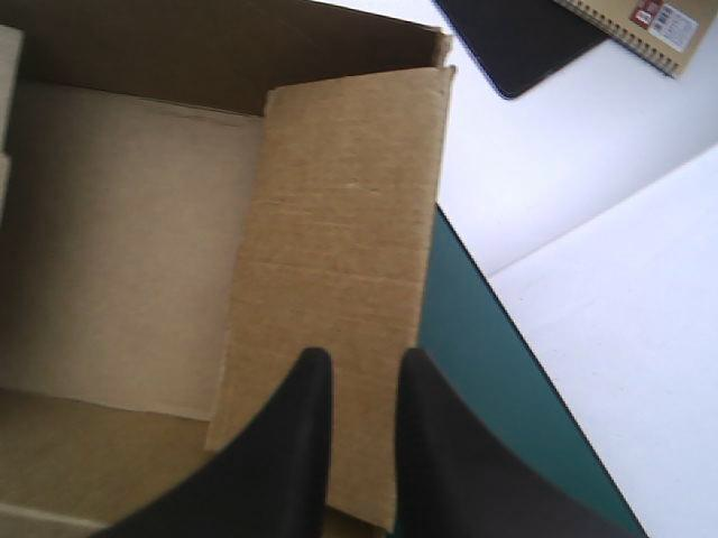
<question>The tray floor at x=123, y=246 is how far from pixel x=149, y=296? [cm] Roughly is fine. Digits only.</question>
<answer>3</answer>
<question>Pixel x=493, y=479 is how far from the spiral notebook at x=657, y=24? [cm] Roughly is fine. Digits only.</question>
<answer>54</answer>
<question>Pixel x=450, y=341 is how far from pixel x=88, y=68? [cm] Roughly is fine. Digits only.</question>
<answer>25</answer>
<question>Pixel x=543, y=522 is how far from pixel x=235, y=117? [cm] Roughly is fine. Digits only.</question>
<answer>30</answer>
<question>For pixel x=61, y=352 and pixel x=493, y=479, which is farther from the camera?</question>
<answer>pixel x=61, y=352</answer>
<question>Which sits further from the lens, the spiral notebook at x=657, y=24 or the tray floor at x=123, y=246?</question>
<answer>spiral notebook</answer>
